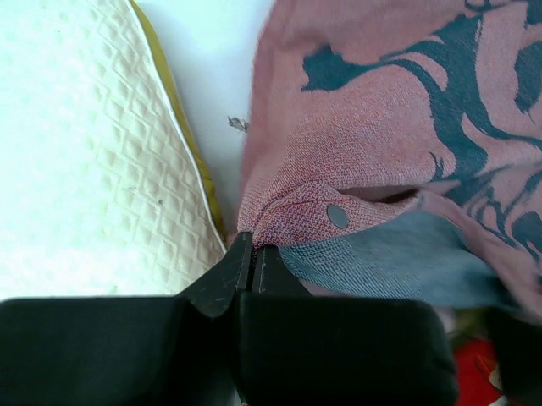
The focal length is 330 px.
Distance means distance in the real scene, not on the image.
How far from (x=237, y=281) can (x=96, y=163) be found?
0.153 metres

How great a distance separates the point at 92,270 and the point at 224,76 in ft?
0.678

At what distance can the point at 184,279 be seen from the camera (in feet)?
0.701

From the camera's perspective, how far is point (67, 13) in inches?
8.10

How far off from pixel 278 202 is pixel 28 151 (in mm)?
160

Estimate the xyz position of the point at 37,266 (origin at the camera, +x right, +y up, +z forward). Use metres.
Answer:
(-0.143, -0.037, 0.202)

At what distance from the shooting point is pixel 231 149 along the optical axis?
318 mm

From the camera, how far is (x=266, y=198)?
0.149 m

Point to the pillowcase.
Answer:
(373, 127)

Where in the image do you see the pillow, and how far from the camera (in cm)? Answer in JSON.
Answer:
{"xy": [85, 144], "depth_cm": 20.1}

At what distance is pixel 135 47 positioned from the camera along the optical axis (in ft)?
0.727

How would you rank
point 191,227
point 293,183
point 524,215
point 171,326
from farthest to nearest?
point 524,215 > point 191,227 > point 293,183 > point 171,326

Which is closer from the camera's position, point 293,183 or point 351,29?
point 293,183

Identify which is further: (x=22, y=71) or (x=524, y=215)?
(x=524, y=215)

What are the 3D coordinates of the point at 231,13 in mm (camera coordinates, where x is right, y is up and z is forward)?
(-37, 182, 312)

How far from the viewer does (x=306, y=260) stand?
153 millimetres

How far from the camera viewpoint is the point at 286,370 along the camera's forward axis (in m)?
0.030

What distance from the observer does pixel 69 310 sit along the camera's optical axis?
3.3cm

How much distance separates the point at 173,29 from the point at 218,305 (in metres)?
0.306
